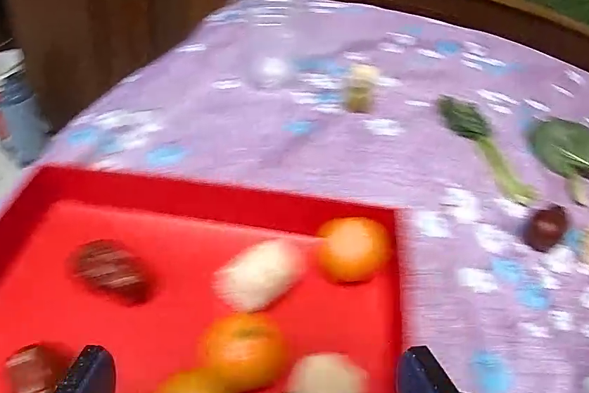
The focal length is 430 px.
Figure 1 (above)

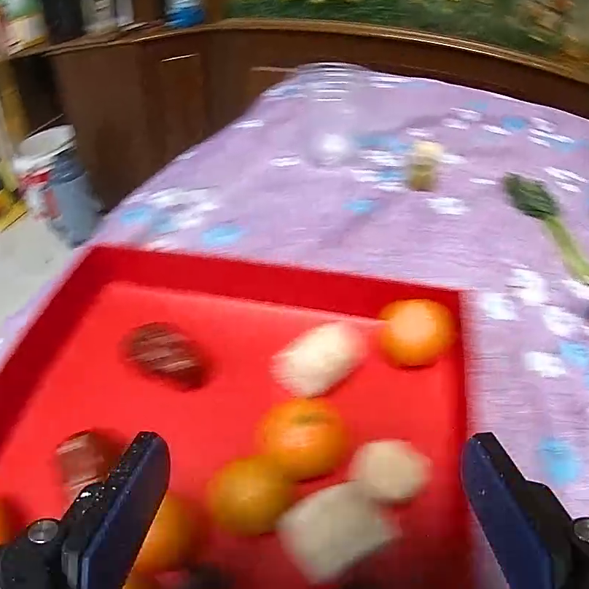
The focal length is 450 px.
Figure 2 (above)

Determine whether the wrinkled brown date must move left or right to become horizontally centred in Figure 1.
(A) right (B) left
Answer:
(A)
